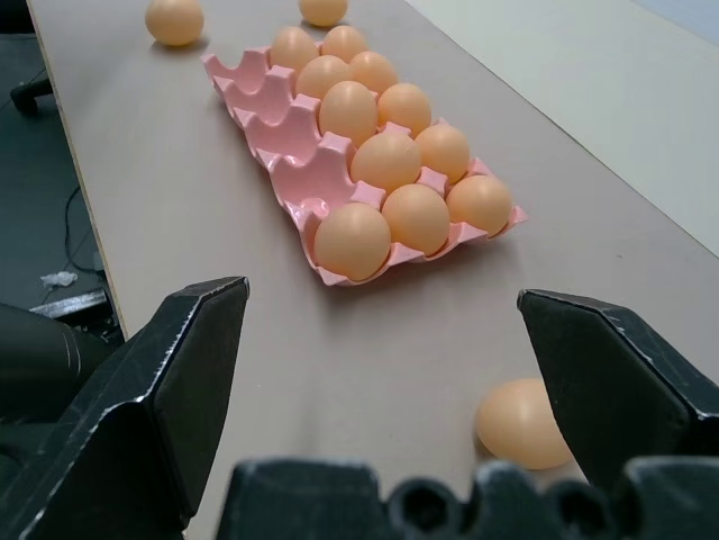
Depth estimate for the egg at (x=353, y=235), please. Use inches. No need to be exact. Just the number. 9
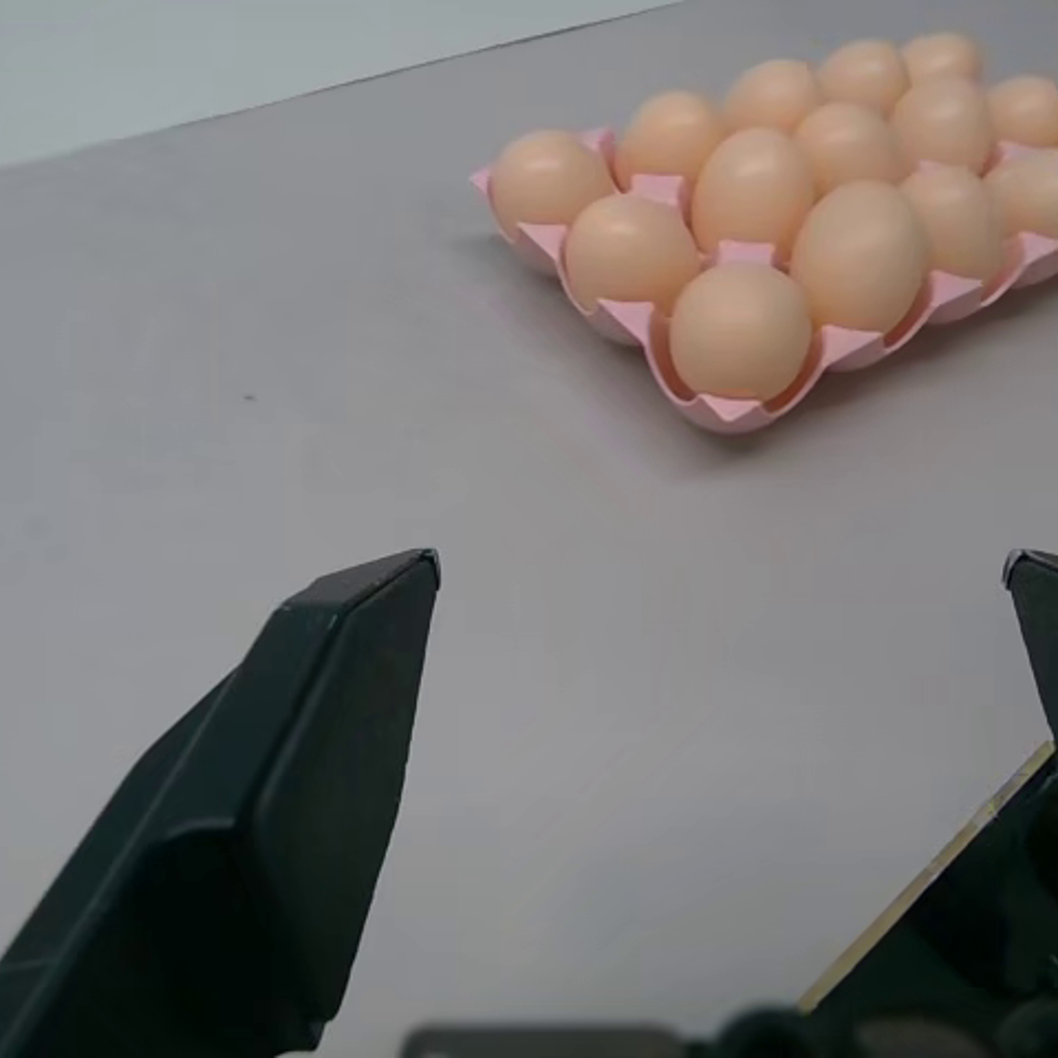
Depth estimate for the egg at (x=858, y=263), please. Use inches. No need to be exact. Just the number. 9
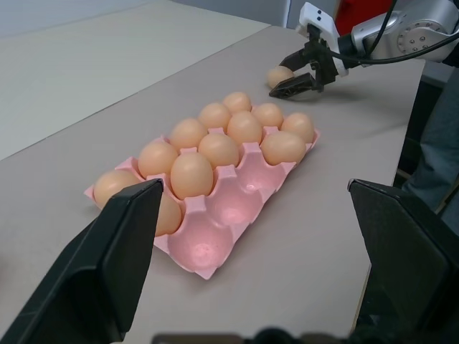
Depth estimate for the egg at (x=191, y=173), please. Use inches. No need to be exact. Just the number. 9
